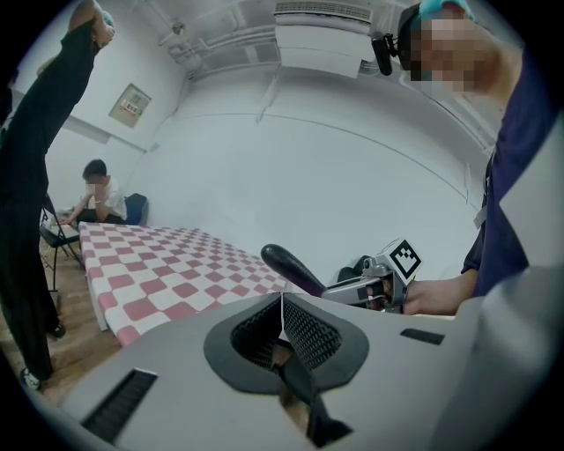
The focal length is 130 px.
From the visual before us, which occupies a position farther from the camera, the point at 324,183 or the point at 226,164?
the point at 226,164

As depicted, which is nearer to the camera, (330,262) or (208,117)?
(330,262)

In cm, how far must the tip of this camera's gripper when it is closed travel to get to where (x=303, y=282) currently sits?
12.3

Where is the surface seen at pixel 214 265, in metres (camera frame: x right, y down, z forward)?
(-0.379, 0.231, 0.687)

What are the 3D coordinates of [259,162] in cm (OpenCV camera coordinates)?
(-19.3, -54.4, 108.5)

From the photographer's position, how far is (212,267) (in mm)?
660

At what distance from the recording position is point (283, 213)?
1.053m

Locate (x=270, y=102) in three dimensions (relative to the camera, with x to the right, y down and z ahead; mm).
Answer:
(-119, -1256, 1073)

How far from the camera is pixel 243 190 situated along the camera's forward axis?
3.646ft

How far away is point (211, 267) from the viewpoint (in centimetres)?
65.7

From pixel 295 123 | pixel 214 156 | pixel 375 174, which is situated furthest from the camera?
pixel 214 156

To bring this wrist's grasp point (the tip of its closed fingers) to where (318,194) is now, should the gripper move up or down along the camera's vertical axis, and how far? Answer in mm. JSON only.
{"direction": "up", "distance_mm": 294}

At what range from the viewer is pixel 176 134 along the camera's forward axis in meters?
1.291

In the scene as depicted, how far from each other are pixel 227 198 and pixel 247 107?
1.015 metres

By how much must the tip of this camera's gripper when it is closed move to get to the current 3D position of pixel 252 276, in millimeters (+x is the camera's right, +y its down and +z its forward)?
(-179, 246, 627)

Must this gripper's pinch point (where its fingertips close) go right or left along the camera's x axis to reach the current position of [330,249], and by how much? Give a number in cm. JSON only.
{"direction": "right", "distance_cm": 36.9}

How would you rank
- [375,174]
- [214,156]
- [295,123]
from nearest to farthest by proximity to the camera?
[375,174], [295,123], [214,156]

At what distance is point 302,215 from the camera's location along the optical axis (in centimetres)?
102.6

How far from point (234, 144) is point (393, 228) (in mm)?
1605

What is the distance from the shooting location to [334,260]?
0.990 metres

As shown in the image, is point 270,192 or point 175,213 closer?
point 270,192

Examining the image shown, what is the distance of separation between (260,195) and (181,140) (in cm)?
137.6

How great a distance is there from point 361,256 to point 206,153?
175.6 centimetres

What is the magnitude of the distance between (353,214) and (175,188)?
1.831 meters

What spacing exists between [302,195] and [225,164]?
79.3cm

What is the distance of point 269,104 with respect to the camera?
107.4 centimetres

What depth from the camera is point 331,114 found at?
3.178 ft
